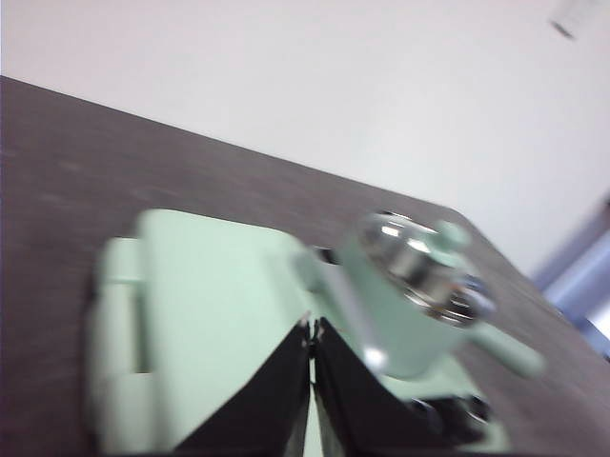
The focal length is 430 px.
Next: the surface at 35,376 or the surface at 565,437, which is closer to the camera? the surface at 35,376
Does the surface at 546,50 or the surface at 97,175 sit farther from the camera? the surface at 546,50
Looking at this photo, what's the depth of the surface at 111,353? 27.4 cm
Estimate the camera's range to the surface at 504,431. 51.5 cm
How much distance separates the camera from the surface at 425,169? 102.8 cm
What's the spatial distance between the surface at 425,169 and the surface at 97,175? 73.3 cm
